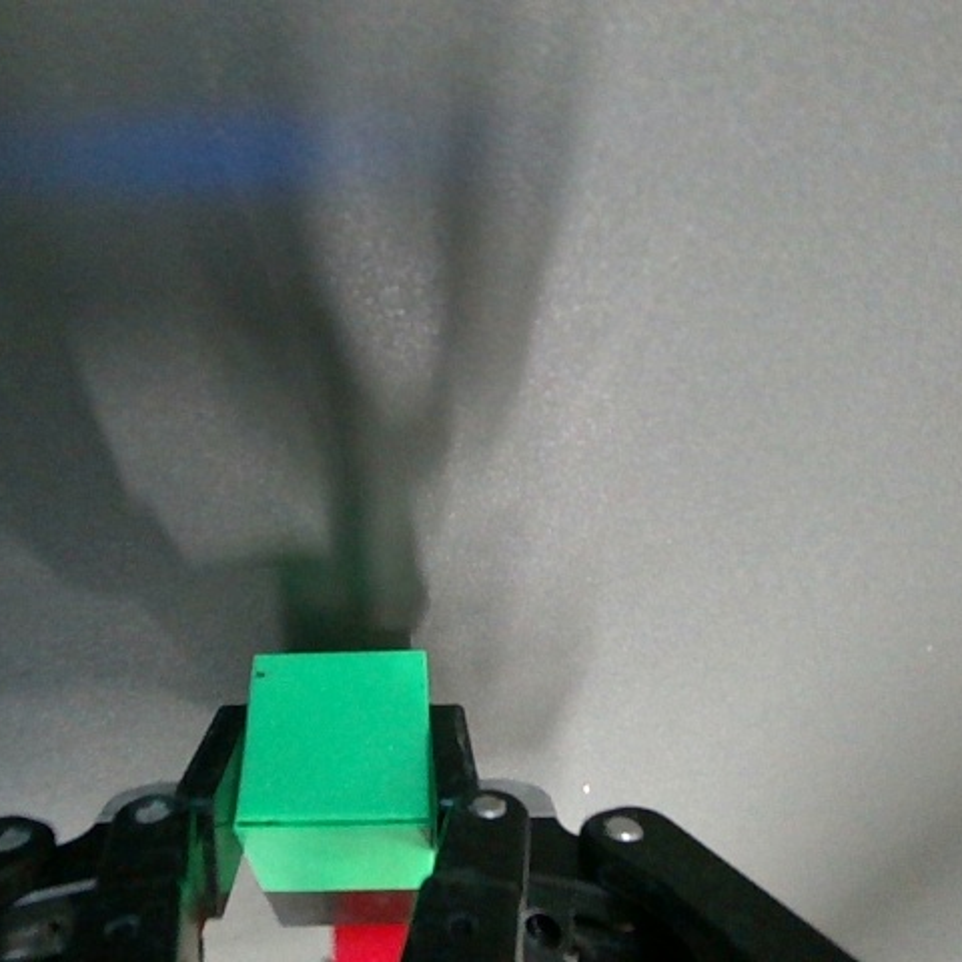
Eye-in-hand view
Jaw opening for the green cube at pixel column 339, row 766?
Approx. 1.3 inches.
